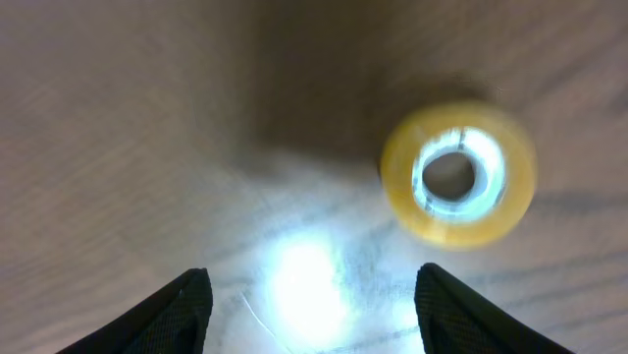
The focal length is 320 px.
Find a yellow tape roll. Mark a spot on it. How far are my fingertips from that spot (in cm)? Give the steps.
Where the fingertips would meet: pixel (310, 292), depth ≈ 9.5 cm
Yellow tape roll: pixel (467, 128), depth ≈ 12.3 cm
Forward = object depth - fingertip depth = 12.3 - 9.5 = 2.8 cm
Right of the fingertips ≈ 6.1 cm
Down from the fingertips ≈ -5.3 cm
Total distance = sqrt(forward^2 + right^2 + down^2) = sqrt(2.8^2 + 6.1^2 + (-5.3)^2) = 8.6 cm
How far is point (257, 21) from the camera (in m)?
0.13
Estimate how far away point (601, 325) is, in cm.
14.5
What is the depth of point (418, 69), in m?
0.13
